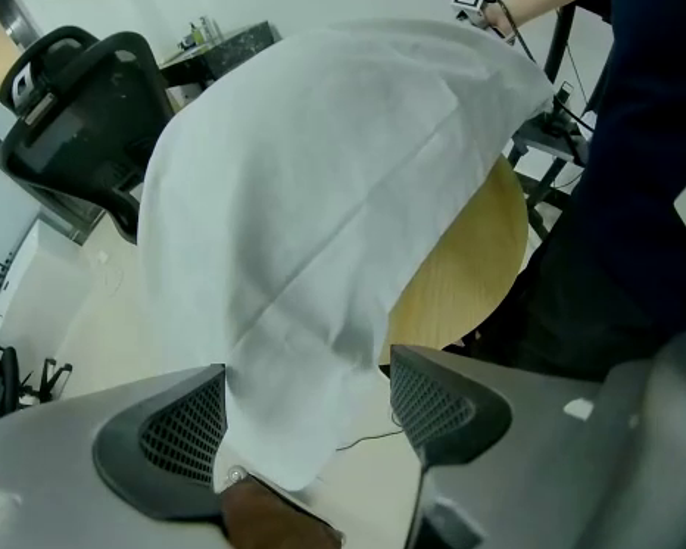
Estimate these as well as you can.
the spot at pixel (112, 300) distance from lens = 107 centimeters.
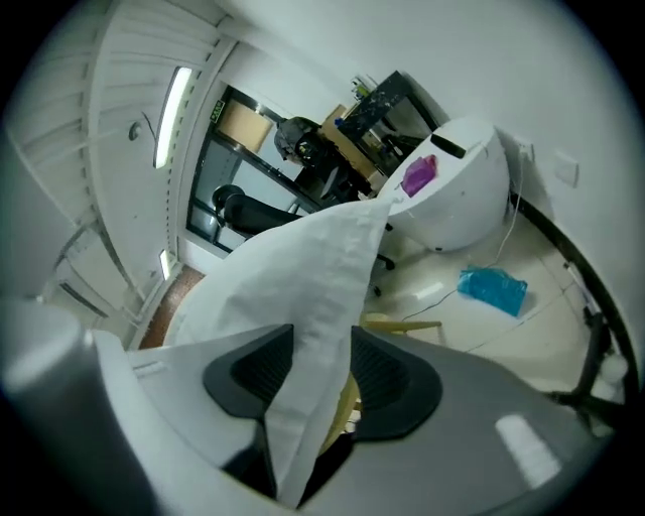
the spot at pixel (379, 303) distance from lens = 99 centimeters.
